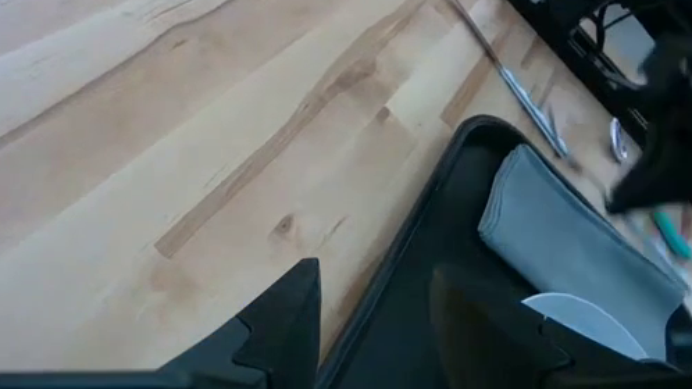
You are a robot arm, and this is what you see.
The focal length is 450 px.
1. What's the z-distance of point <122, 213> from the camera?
Somewhere near 24.6 centimetres.
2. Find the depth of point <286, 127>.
Somewhere near 32.8 centimetres.
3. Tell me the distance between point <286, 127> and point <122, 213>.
Straight line: 13.0 centimetres.
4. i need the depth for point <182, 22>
It's roughly 31.6 centimetres from the lens.
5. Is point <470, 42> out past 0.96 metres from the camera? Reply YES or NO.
NO
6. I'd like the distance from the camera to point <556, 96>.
The depth is 56.0 centimetres.
